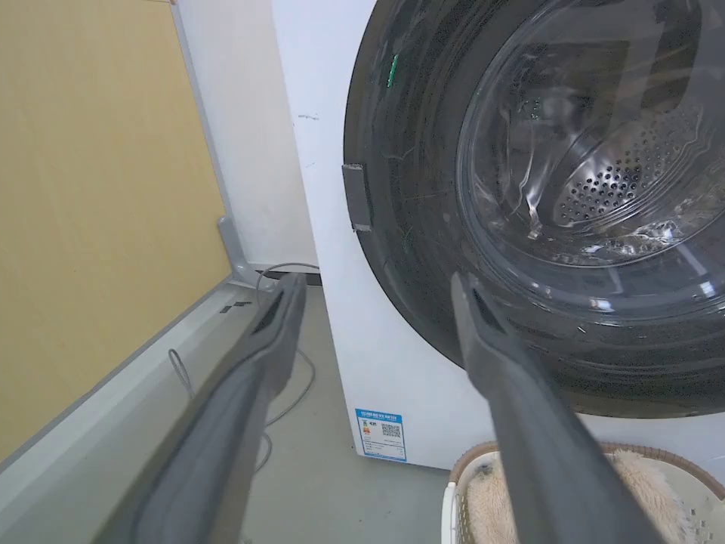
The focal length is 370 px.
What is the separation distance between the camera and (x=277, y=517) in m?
0.570

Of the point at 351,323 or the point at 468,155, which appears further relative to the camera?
the point at 351,323

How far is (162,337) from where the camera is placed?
92.6 centimetres

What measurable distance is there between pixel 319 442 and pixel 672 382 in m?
0.544

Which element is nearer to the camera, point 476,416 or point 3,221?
point 476,416

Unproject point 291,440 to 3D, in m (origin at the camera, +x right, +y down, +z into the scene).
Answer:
(-0.129, 0.308, 0.688)

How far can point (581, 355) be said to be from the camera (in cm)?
36.8

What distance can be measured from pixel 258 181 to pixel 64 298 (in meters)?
0.512

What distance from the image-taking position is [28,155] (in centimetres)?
60.1

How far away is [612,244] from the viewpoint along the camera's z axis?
0.363 meters

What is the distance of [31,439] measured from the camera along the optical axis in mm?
665

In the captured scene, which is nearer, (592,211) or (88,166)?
(592,211)

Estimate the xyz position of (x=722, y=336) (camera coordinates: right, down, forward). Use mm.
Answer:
(332, 60, 311)

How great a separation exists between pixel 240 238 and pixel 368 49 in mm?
950

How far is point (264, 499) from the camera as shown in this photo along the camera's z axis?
0.600 metres

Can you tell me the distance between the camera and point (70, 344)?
714 millimetres

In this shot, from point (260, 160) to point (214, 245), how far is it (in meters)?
0.272

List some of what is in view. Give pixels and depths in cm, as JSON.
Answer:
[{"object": "door", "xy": [584, 190], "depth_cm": 34.8}, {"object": "yellow wall", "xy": [41, 190], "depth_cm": 62.8}]
